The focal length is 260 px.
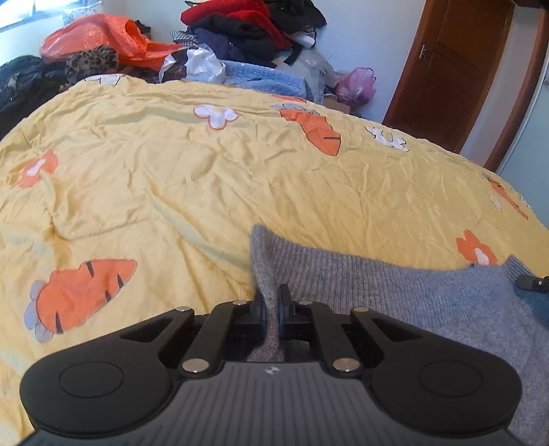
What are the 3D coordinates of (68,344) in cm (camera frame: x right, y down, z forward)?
(-12.0, 6.9, 10.5)

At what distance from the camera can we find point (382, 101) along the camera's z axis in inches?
75.65

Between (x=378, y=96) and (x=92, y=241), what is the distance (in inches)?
92.36

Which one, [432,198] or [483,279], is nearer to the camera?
[483,279]

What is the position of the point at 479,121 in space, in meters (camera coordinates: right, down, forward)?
(2.012, -1.034, 1.713)

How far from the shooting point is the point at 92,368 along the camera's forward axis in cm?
4.8

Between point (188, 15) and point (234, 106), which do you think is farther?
point (188, 15)

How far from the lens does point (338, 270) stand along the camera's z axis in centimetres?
17.7

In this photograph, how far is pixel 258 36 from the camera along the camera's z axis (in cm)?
115.2

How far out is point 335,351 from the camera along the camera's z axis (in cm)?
6.5

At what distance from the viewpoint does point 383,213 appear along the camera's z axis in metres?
0.273

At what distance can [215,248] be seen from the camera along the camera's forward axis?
184 millimetres

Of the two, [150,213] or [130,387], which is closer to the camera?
[130,387]

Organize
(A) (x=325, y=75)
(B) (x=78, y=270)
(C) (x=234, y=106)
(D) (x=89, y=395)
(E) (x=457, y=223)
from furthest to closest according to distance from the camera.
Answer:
(A) (x=325, y=75) → (C) (x=234, y=106) → (E) (x=457, y=223) → (B) (x=78, y=270) → (D) (x=89, y=395)

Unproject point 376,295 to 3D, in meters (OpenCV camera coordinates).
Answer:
(0.074, 0.048, 0.167)

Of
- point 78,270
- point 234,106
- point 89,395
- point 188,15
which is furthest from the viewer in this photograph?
point 188,15

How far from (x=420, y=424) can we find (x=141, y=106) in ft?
1.336

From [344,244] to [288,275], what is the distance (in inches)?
3.14

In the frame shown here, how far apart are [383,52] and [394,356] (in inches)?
92.32

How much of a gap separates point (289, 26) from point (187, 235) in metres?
1.665

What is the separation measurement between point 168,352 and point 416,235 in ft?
0.901

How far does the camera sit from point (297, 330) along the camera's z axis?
0.316 feet

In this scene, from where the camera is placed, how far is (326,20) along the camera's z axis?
1.523 m
